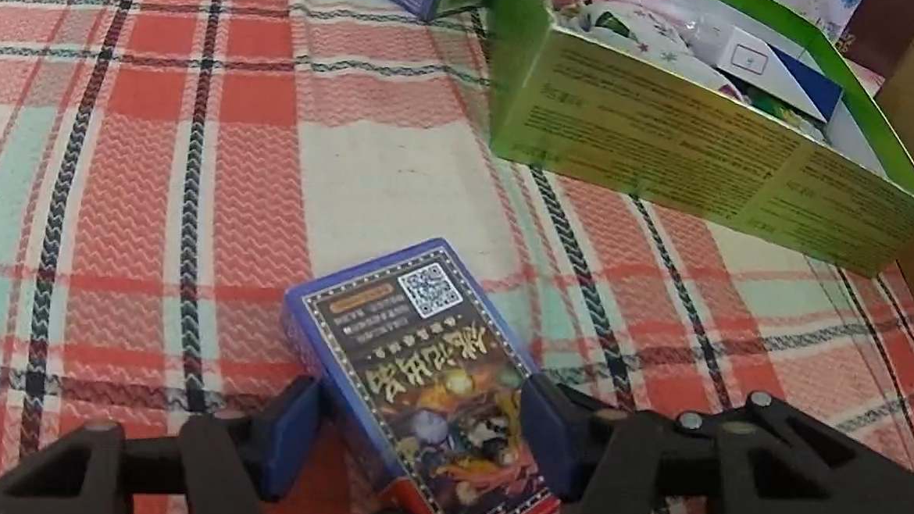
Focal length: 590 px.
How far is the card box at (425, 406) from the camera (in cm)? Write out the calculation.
Real size ~ 5.2 cm
Edge pixels: (357, 445), (520, 353)
Size in the image = sqrt((520 - 357)**2 + (445 - 353)**2) = 187 px
Distance = focal length * real size / size in the image = 590 * 5.2 / 187 = 16.4 cm
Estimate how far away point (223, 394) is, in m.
0.159
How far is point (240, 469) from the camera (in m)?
0.080
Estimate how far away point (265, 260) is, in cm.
19.1
